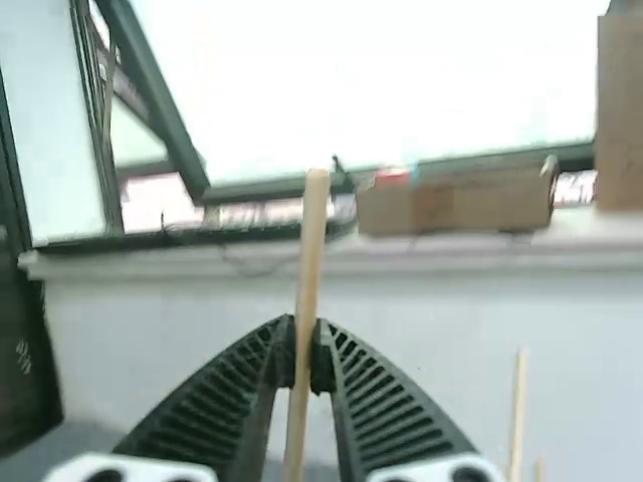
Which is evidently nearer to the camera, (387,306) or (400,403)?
(400,403)

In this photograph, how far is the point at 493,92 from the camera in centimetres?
68.3

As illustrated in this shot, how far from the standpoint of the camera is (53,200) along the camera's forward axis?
0.743 m

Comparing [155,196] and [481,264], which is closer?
[481,264]

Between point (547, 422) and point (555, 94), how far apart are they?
1.495ft

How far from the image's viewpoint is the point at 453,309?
47.4 centimetres

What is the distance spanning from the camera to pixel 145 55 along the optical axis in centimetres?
81.0

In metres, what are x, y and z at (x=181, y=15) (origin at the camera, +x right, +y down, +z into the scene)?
(-0.265, -0.392, 0.788)

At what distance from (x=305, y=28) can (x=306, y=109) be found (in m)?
0.131

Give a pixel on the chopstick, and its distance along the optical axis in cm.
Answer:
(313, 231), 12.4 cm

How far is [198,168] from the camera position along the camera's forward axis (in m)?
0.908

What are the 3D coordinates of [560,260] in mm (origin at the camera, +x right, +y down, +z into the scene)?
(199, 17, 401)

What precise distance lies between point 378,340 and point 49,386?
566mm

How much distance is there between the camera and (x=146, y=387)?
66.6 centimetres

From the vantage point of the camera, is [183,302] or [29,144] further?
[29,144]

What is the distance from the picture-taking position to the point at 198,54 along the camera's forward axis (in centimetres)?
81.9

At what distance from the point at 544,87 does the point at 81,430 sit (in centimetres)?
86.0

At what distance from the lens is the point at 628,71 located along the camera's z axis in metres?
0.403
